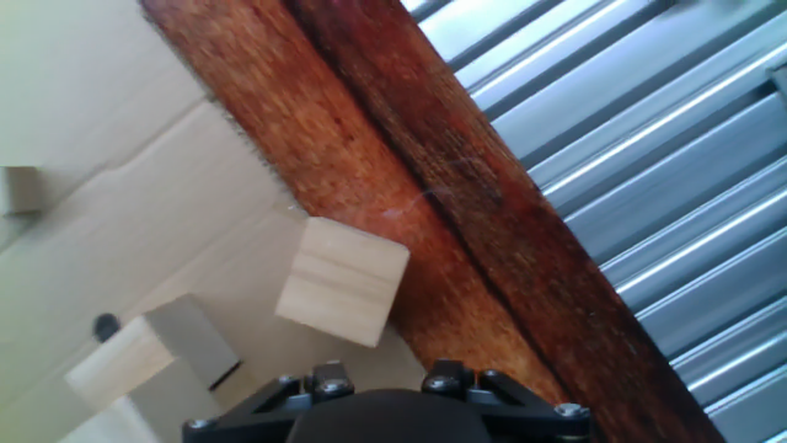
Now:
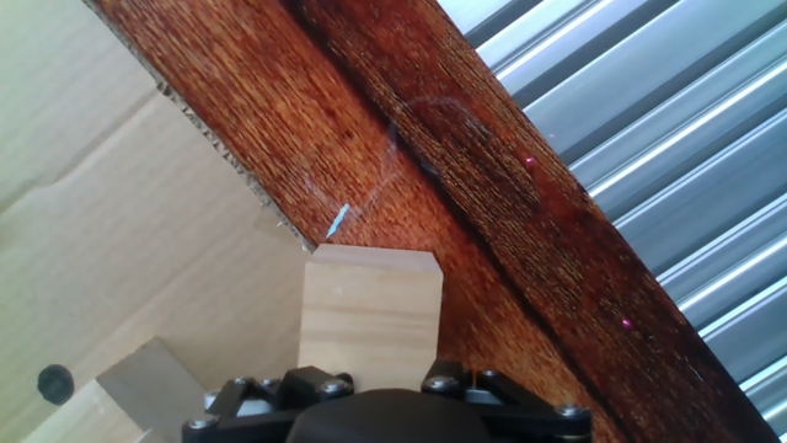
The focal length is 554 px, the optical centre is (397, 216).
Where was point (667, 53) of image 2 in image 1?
[607, 82]
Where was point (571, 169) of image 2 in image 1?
[528, 172]
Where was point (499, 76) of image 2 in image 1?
[473, 96]
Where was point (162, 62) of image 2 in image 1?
[210, 76]
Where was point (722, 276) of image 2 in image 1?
[652, 265]
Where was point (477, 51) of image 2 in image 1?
[456, 75]
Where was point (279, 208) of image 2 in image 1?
[293, 195]
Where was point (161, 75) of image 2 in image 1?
[209, 87]
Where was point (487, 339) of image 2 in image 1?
[455, 309]
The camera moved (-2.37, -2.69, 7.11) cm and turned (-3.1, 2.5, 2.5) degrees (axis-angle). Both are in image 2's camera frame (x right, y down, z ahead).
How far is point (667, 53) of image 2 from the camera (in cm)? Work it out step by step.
In image 1: (607, 82)
Lens distortion: small
Without the rotation = (607, 82) rotated by (3.1, -2.5, -2.5) degrees = (576, 44)
Parallax in x = 576 - 667 = -91 px
Pixels from centre = 576 - 397 = 179 px
Depth = (focal length * move right - pixels from centre * move ahead) / parallax = (554 * (-2.37) - 179 * 7.11) / (-91) = (-1312.98 - 1272.69) / (-91) = -2585.67 / (-91) = 28.4 cm
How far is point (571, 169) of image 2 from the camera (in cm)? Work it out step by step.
In image 1: (528, 172)
Lens distortion: small
Without the rotation = (528, 172) rotated by (3.1, -2.5, -2.5) degrees = (501, 137)
Parallax in x = 501 - 571 = -70 px
Pixels from centre = 501 - 397 = 104 px
Depth = (focal length * move right - pixels from centre * move ahead) / parallax = (554 * (-2.37) - 104 * 7.11) / (-70) = (-1312.98 - 739.44) / (-70) = -2052.42 / (-70) = 29.3 cm
